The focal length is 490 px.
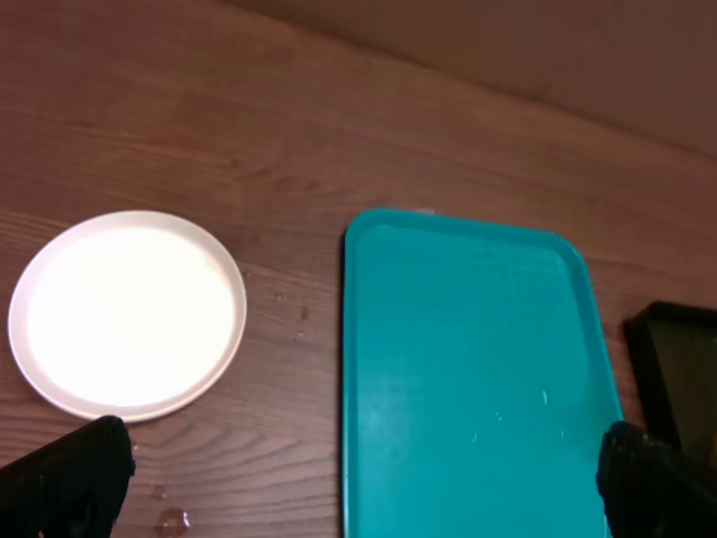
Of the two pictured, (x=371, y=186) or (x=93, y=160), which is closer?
(x=93, y=160)

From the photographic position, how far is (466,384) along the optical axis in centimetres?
49.0

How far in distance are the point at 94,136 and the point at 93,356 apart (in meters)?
0.243

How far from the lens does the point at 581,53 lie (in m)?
0.656

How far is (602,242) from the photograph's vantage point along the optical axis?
637 millimetres

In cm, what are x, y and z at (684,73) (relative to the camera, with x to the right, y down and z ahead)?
(45.6, -27.2, 66.4)

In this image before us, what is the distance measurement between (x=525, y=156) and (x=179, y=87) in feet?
1.497

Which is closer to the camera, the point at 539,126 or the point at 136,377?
the point at 136,377

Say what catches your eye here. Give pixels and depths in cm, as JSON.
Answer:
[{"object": "plates", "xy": [129, 316], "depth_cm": 42.4}]

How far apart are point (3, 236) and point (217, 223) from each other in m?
0.187

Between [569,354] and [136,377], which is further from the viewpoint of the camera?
[569,354]

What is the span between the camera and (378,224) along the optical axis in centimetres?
54.7

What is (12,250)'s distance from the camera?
1.426 ft

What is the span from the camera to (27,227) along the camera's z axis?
44.7cm

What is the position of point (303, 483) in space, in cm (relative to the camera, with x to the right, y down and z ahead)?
(-4.6, 18.2, 41.2)

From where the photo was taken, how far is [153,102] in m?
0.547

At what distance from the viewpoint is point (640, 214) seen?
68.2 cm

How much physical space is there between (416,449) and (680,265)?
477 mm
